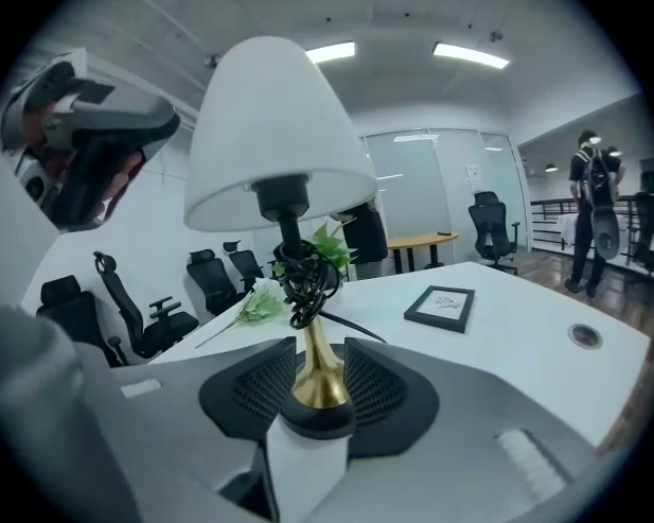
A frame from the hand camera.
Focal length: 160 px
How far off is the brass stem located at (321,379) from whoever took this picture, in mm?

Around 136 mm

